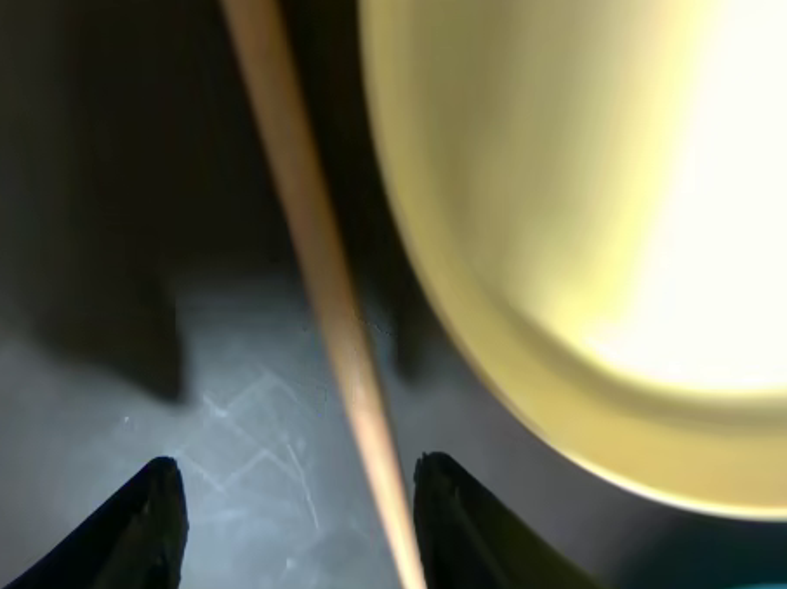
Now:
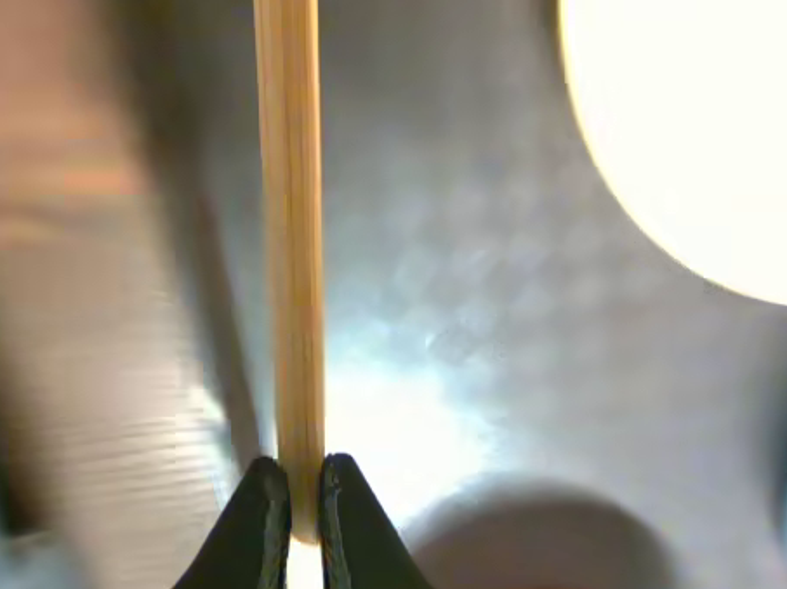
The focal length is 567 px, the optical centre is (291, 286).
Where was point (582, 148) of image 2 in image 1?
[381, 202]
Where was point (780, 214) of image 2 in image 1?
[646, 366]
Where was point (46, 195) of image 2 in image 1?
out of view
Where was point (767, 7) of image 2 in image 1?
[705, 49]
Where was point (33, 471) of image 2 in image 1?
out of view
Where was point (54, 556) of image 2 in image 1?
out of view
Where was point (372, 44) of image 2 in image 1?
out of view
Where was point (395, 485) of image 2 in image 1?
out of view
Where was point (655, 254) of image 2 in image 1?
[463, 385]
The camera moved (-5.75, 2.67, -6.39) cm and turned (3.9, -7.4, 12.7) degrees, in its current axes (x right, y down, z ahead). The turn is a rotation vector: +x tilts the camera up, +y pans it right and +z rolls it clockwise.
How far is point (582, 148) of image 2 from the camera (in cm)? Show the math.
Same point in image 1: (381, 202)
Lens distortion: small
Corrected for the turn = (381, 202) rotated by (-3.9, 7.4, -12.7) degrees = (439, 213)
Disparity in x = 439 − 582 = -143 px
Pixels from centre = 439 − 291 = 148 px
Depth = (focal length × move right − pixels from centre × move ahead) ÷ disparity = (567 × (-5.75) − 148 × (-6.39)) ÷ (-143) = (-3260.25 − (-945.72)) ÷ (-143) = -2314.53 ÷ (-143) = 16.2 cm
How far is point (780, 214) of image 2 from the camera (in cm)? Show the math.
Same point in image 1: (646, 366)
Lens distortion: too large to triangulate
Estimated depth ≈ 16.3 cm
